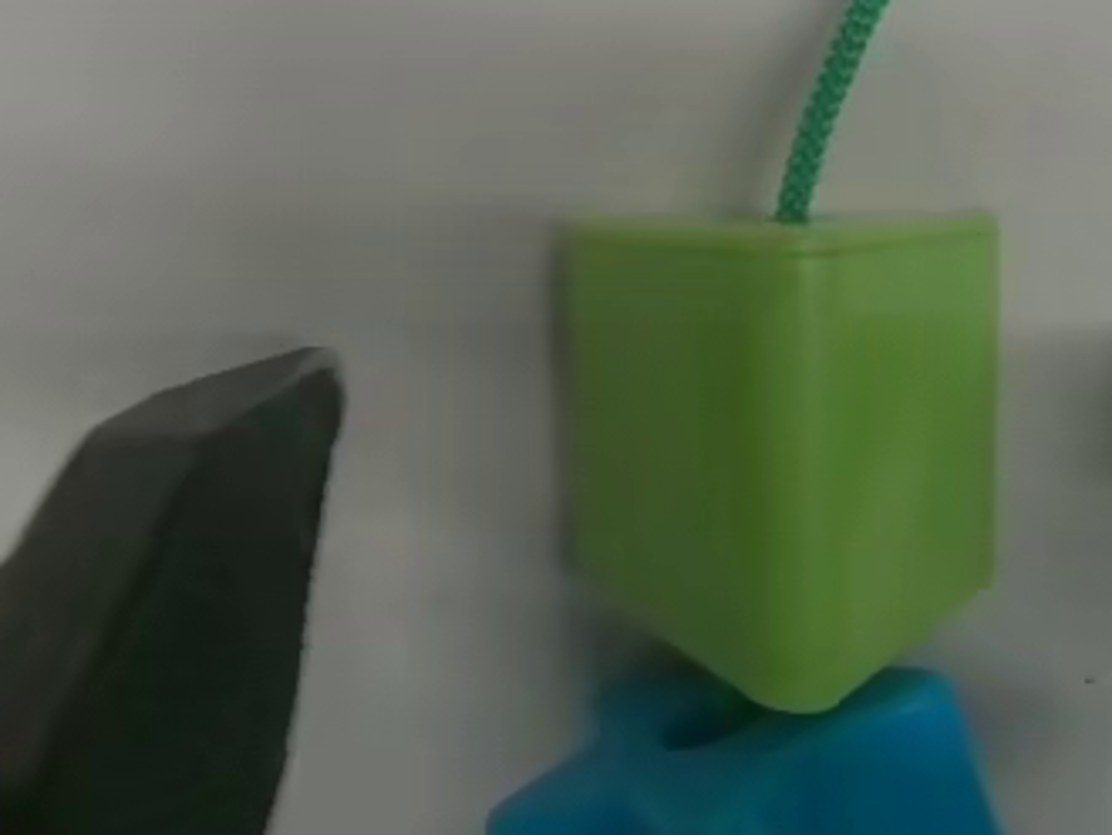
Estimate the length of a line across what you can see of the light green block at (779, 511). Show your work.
Real size: about 3.1 cm
Edges: (777, 228), (782, 710)
Apparent size = sqrt((782 - 777)^2 + (710 - 228)^2) = 482 px
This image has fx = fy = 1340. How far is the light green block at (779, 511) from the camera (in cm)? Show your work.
Depth = focal length * real size / apparent size = 1340 * 3.1 / 482 = 8.6 cm
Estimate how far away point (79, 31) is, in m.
0.10
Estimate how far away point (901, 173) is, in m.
0.10
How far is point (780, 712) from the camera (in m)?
0.09
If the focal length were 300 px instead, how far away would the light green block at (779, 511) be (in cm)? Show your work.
Depth = focal length * real size / apparent size = 300 * 3.1 / 482 = 1.9 cm
